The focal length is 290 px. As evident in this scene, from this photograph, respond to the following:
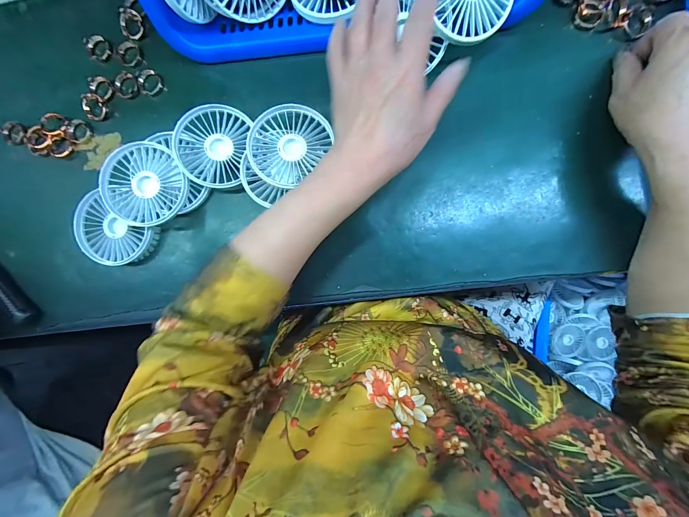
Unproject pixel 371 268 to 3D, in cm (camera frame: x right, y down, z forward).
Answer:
(2.9, 1.0, 31.4)

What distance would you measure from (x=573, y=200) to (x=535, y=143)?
68 mm

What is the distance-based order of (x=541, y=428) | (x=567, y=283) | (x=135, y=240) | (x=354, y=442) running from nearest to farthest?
(x=354, y=442) < (x=541, y=428) < (x=135, y=240) < (x=567, y=283)

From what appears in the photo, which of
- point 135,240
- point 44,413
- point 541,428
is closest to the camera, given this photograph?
point 541,428

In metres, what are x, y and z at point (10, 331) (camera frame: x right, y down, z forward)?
(-0.399, 0.087, 0.351)

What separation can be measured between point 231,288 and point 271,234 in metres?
0.055

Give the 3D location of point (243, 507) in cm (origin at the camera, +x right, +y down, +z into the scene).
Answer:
(-4.7, 11.6, 13.8)

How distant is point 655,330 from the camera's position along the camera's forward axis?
25.2 cm

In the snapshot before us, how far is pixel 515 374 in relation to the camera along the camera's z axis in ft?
0.706

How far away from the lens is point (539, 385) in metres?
0.206

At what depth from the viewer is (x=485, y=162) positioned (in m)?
0.299

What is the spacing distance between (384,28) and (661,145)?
8.87 inches

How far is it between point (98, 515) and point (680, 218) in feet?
1.360

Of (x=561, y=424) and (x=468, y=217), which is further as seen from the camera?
(x=468, y=217)

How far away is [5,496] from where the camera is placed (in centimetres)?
37.3

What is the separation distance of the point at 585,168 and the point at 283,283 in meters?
0.316

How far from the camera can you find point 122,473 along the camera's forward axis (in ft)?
0.504

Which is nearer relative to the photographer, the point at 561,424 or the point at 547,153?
the point at 561,424

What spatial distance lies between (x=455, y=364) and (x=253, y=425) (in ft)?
0.497

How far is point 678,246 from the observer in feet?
0.770

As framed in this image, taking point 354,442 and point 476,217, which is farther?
point 476,217

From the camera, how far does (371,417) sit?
182mm

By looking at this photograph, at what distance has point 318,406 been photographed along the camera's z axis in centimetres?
18.9
